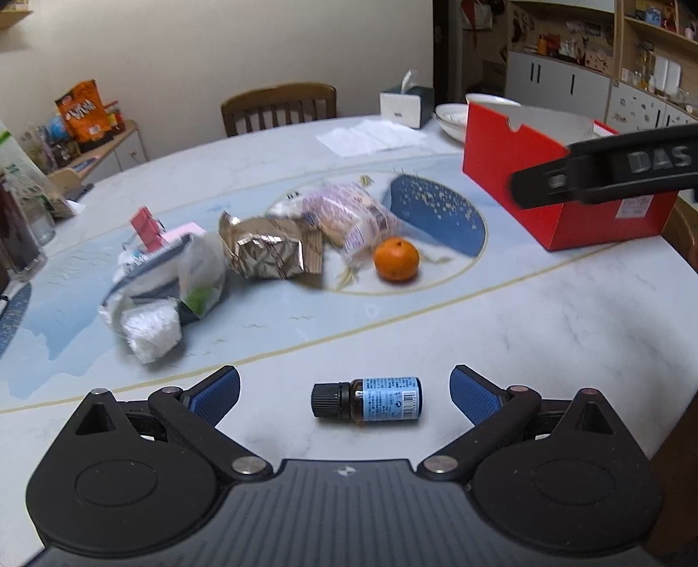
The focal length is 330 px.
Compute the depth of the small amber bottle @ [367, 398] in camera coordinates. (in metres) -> The distance between the lens and the small amber bottle @ [367, 398] is 0.170 metres.
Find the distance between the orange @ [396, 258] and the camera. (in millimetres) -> Measured from the camera, the orange @ [396, 258] is 256 millimetres away.
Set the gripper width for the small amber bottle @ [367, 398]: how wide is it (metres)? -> For the small amber bottle @ [367, 398], the width is 0.024 metres.
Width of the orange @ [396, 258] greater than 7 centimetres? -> no
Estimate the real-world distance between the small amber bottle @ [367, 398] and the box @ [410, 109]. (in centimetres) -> A straight line from the small amber bottle @ [367, 398] to the box @ [410, 109] would be 59.4 centimetres long.
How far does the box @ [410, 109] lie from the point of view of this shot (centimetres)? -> Relative to the camera, the box @ [410, 109] sits at a depth of 57.2 centimetres.
